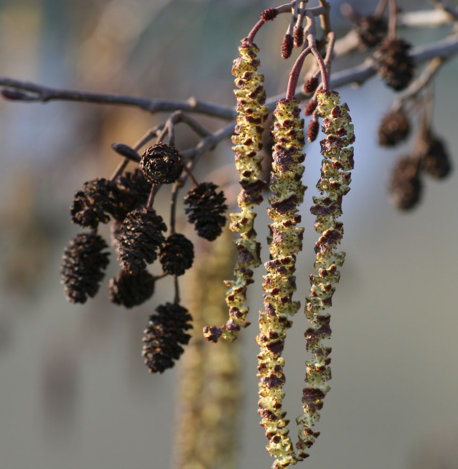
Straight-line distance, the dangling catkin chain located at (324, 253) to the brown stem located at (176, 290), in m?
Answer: 0.06 meters or so.
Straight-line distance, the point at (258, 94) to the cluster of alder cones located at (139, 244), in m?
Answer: 0.04 meters or so.
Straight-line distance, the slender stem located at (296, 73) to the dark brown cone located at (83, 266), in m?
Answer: 0.08 meters or so.
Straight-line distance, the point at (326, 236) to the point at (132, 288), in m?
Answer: 0.06 meters or so.
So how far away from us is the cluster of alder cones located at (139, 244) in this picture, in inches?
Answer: The cluster of alder cones located at (139, 244) sits about 8 inches away.
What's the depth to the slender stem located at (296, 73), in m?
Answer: Approximately 0.19 meters.
